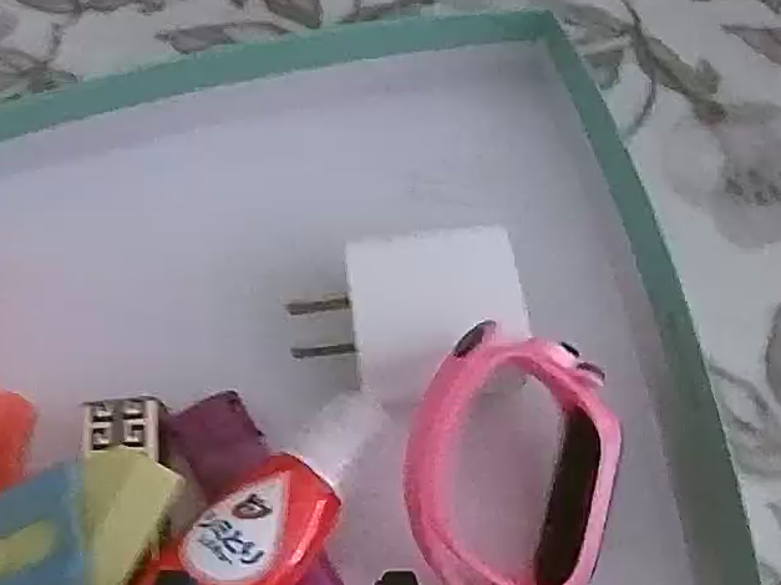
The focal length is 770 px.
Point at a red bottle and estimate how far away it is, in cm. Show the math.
Position in the image: (265, 528)
Edges: (228, 490), (306, 567)
Apparent span = √((306 − 228)² + (567 − 490)²) = 110 px
Physical span ≈ 2.4 cm
Distance from the camera = focal length × physical span ÷ apparent span = 770 × 2.4 ÷ 110 = 16.8 cm
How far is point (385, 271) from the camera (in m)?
0.184
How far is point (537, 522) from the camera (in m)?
0.187
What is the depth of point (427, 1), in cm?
24.9
